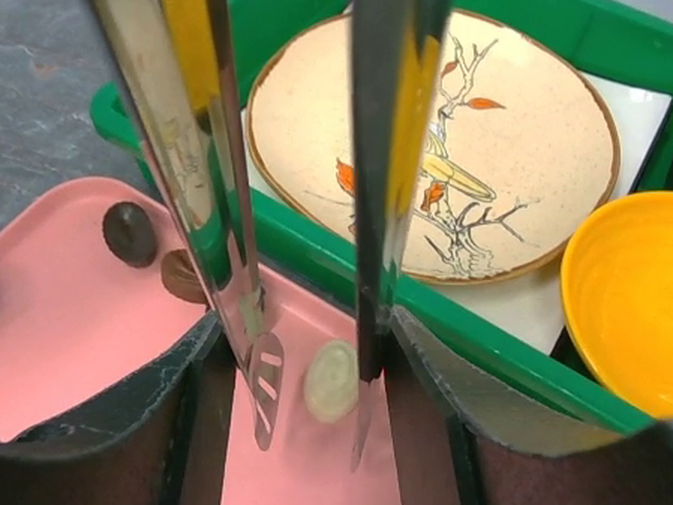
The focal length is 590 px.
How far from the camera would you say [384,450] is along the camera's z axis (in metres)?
0.261

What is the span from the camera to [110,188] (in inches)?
12.55

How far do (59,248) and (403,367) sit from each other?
9.90 inches

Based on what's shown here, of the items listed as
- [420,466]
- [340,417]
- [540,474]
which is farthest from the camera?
[340,417]

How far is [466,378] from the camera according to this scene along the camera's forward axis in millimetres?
97

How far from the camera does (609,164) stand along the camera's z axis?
12.25 inches

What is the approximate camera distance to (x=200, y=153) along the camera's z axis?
0.071m

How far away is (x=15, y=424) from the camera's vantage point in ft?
0.848

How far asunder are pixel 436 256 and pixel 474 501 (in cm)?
22.5

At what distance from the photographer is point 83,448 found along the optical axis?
6.5 centimetres

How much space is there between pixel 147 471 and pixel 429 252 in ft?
0.763

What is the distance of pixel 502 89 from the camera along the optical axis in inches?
13.90

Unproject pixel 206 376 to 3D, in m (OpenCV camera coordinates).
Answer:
(-0.024, 0.022, 0.105)

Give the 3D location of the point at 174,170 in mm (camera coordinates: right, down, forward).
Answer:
(-20, -10, 70)

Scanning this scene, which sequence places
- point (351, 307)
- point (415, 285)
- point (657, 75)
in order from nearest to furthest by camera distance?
point (415, 285) < point (351, 307) < point (657, 75)

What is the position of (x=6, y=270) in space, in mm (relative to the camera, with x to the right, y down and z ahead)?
(-171, 9, 298)

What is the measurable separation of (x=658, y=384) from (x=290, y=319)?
0.169 meters

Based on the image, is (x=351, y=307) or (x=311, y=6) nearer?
(x=351, y=307)

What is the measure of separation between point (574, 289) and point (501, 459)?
22.3 centimetres

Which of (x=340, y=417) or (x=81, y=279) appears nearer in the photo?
(x=340, y=417)

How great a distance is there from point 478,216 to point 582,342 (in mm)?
90

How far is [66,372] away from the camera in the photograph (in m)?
0.272

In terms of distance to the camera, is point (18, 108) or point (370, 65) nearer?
point (370, 65)
